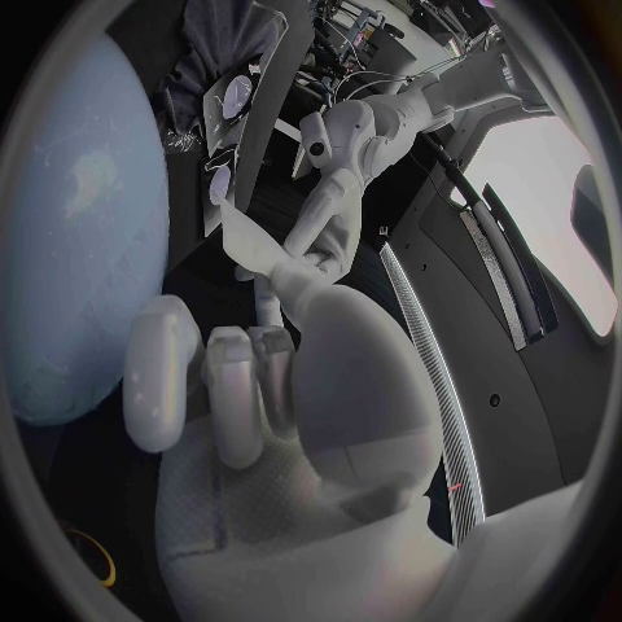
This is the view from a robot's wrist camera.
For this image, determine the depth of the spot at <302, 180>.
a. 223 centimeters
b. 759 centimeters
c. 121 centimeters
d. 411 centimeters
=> a
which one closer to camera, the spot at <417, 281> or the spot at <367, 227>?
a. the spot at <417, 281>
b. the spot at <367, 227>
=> a
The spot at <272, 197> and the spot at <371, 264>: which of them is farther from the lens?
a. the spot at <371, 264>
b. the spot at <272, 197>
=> a
